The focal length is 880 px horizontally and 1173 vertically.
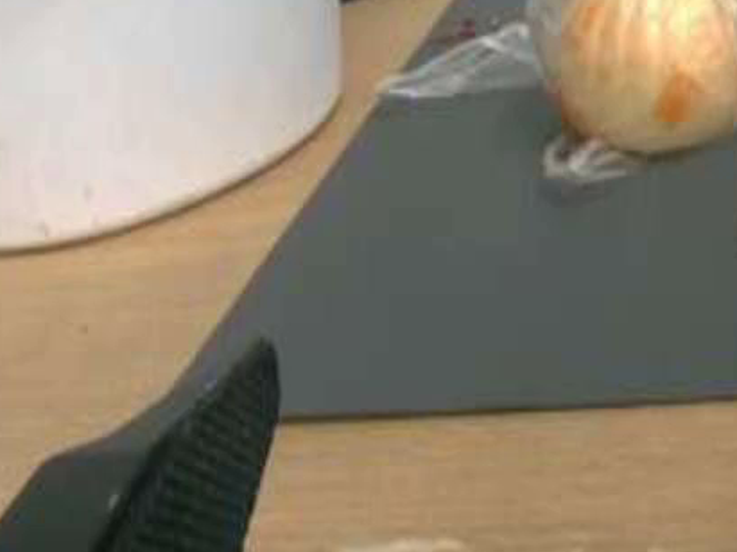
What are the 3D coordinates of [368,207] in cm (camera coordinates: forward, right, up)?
(32.5, 0.1, 1.9)

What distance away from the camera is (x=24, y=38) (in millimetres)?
327

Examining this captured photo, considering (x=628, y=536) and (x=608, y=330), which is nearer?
(x=628, y=536)

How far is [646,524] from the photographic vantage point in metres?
0.171

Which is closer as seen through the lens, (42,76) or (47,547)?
(47,547)

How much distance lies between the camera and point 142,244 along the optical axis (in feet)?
1.156

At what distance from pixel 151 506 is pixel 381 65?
15.70 inches

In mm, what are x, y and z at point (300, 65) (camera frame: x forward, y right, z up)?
(382, -27, 66)

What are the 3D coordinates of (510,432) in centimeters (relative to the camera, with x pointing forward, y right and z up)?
(20.6, 3.4, -2.8)

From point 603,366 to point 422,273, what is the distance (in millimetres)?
76

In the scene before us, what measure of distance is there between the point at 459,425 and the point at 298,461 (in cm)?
4.0

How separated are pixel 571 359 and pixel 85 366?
6.01 inches

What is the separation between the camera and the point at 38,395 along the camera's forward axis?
0.932 ft

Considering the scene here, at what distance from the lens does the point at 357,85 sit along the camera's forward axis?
1.481 ft

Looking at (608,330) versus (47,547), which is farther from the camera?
(608,330)

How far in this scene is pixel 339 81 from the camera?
430 mm

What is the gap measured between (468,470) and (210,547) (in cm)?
10.8

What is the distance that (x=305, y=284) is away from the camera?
0.958 feet

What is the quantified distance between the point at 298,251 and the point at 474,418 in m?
0.114

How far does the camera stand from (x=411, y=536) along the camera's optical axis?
0.189m

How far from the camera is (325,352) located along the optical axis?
0.842ft

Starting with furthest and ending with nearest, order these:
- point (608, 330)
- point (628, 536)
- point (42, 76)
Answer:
point (42, 76) > point (608, 330) > point (628, 536)

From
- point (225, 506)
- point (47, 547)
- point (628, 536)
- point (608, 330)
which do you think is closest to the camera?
point (47, 547)
